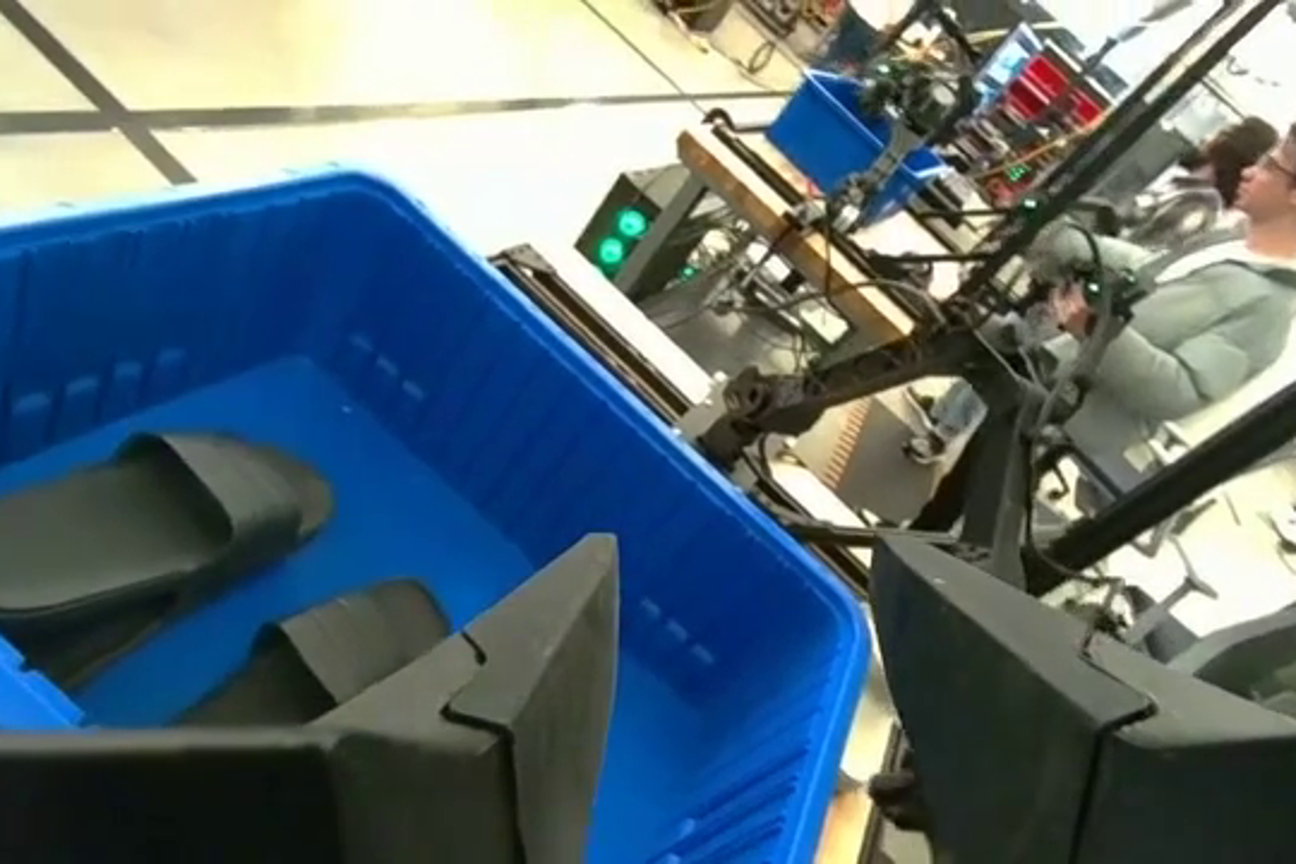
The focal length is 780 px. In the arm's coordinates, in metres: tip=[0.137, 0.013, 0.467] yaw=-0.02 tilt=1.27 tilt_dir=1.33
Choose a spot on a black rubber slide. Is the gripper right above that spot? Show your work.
Black rubber slide: pixel (78, 560)
Spot straight below the gripper: below the image
Error right in the image: about -0.140 m
Error up in the image: about 0.183 m
Image right, in the arm's axes = (cos(yaw), sin(yaw)) = (cos(-0.02), sin(-0.02)) = (1.000, -0.020)
Image up, in the arm's axes = (-sin(yaw), cos(yaw)) = (0.020, 1.000)
Move = error right * image right + error up * image up = -0.140 * (1.000, -0.020) + 0.183 * (0.020, 1.000) = (-0.136, 0.186) m
Target = tip + move = (0.137, 0.013) + (-0.136, 0.186) = (0.001, 0.199) m
Distance to move = sqrt((-0.136)^2 + 0.186^2) = 0.230 m
Lined up (within 0.02 m)? 0.230 >= 0.02, so no
